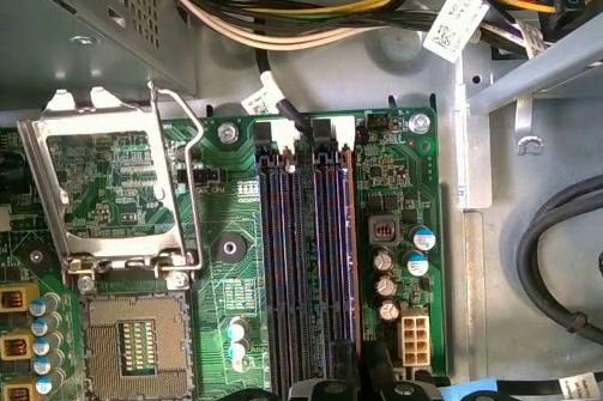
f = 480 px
Input: If the open CPU socket were perfectly sharp in this shot, would any blur on the metal bracket come from it being in front of the focus or behind the focus?
Output: In front of the focus.
Input: If a scanner moves across this frame left to right, which of the metal bracket or the ram gets scanned earlier?
Output: The ram.
Input: In a photo editor, should I drag the metal bracket right or left to bring it horizontally closer to the open CPU socket?
Output: Left.
Input: To carry the open CPU socket over to the ram, should the arm head toward the left side of the frame?
Output: No.
Input: Towing the ram and the metal bracket away from the lens together, is the metal bracket the trailing one?
Output: Yes.
